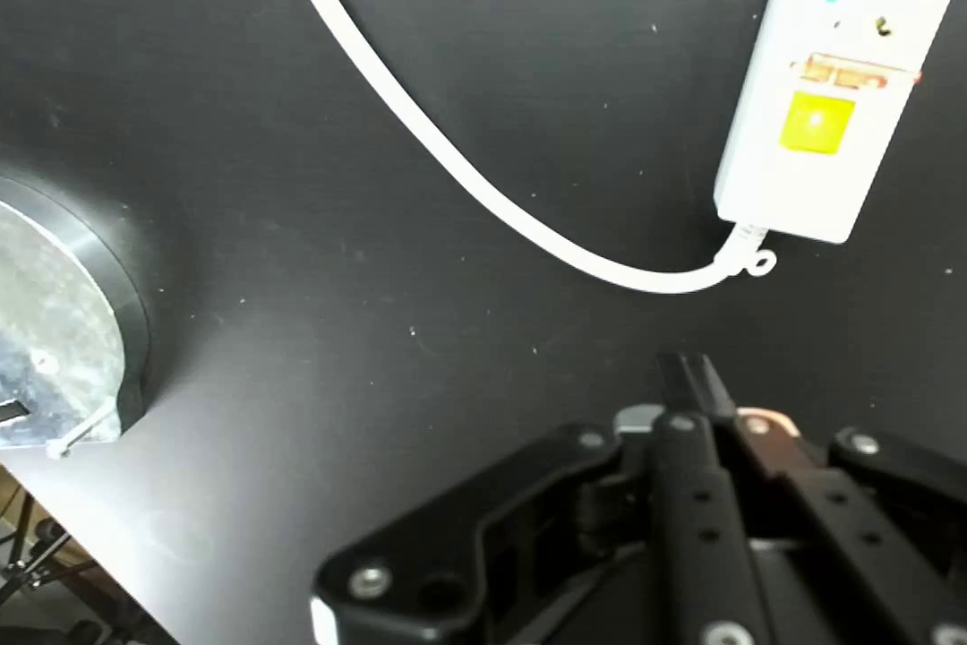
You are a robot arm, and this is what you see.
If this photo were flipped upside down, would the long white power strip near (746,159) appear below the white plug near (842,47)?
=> No.
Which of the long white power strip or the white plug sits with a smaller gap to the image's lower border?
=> The long white power strip.
